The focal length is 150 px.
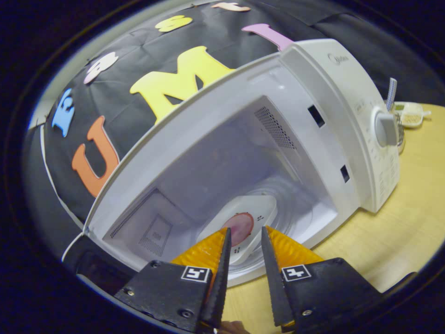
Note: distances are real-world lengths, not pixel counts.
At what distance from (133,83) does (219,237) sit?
0.696 meters

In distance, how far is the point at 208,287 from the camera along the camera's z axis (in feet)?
0.184

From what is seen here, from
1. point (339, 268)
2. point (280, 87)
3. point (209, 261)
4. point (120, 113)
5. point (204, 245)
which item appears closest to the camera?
point (339, 268)

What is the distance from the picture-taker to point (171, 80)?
1.596 feet

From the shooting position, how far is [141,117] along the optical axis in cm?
49.7

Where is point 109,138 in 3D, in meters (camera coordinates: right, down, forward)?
(-0.468, -0.146, 0.490)

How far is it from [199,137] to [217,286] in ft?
0.456

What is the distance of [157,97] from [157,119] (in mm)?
100

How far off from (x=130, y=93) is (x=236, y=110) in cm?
58.8

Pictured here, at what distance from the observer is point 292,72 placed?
14.0 centimetres

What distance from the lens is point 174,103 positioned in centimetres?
50.5

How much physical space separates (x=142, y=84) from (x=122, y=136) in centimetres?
24.7

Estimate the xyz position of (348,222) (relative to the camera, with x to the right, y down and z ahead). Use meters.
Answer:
(0.184, 0.086, 0.151)

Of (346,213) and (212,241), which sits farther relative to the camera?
(346,213)

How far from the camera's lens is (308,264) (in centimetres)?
6.2

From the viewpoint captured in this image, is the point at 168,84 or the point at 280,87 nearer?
the point at 280,87

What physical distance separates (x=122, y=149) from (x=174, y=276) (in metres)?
0.595

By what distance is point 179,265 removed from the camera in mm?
72

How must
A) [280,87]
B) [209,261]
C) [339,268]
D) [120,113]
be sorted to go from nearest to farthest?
[339,268] → [209,261] → [280,87] → [120,113]

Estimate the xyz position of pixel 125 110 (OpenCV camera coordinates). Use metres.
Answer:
(-0.388, -0.262, 0.483)

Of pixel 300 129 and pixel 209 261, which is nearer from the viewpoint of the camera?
pixel 209 261

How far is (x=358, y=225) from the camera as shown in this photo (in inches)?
5.23

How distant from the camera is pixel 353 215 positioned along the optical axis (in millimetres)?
154
